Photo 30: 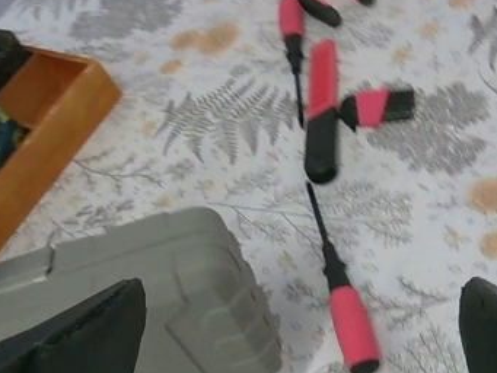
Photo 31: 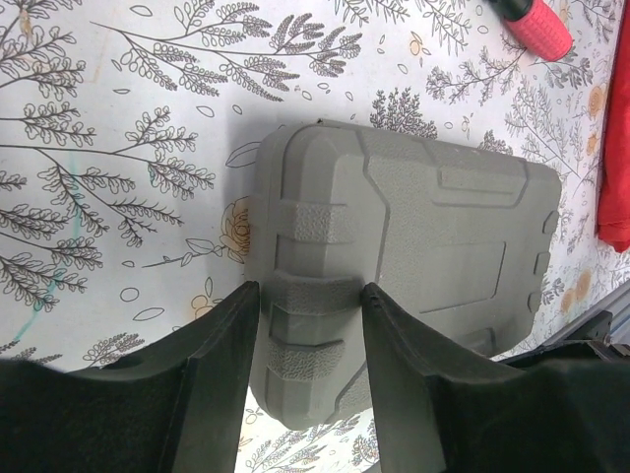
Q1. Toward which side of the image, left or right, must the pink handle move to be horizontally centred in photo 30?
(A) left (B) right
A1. (A) left

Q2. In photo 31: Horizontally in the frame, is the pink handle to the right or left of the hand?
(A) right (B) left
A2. (A) right

